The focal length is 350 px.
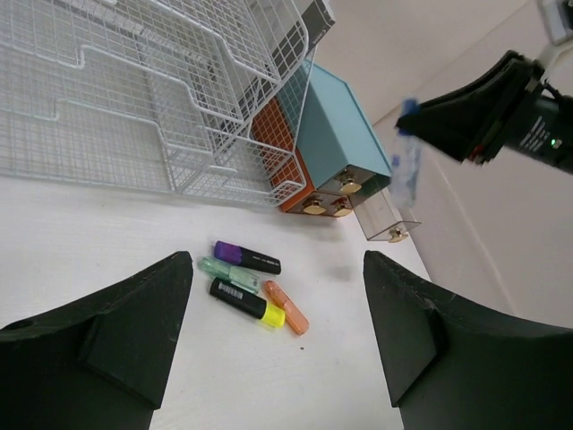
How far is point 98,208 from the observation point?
0.371m

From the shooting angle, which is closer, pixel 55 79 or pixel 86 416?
pixel 86 416

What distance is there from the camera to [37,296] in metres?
0.293

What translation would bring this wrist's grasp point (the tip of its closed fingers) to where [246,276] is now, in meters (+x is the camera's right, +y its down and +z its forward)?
(-0.048, 0.055, 0.297)

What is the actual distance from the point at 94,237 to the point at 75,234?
0.057ft

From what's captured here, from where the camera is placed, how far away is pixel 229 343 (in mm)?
398

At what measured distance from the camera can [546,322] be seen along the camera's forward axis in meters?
0.715

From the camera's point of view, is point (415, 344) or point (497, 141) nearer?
point (415, 344)

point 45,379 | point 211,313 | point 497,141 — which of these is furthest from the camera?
point 211,313

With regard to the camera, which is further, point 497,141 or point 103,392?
point 497,141

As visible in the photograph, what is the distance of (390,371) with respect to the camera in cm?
11.0

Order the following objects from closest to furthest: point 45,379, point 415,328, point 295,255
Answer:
point 45,379
point 415,328
point 295,255

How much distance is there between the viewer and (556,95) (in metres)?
0.323

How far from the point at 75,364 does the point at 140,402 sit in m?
0.037

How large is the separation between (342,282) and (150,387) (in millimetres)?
524

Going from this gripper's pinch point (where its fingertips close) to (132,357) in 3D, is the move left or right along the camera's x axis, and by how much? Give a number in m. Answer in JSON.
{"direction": "left", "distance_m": 0.037}

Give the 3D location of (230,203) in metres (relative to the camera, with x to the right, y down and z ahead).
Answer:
(-0.086, -0.024, 0.516)

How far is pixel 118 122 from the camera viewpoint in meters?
0.447

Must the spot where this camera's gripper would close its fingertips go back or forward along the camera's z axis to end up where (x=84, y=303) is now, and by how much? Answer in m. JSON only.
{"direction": "back", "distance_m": 0.059}

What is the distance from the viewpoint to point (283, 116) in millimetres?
591

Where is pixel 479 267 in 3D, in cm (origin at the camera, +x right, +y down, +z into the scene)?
(44.5, 11.0, 81.3)

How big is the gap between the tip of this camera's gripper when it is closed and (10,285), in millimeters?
263

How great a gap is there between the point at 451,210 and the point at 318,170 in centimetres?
49.7

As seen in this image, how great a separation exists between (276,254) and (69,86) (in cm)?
34.4

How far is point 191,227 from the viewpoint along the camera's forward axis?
17.45 inches

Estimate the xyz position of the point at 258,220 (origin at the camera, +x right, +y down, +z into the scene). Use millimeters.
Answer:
(-47, 1, 538)

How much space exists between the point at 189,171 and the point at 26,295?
9.96 inches
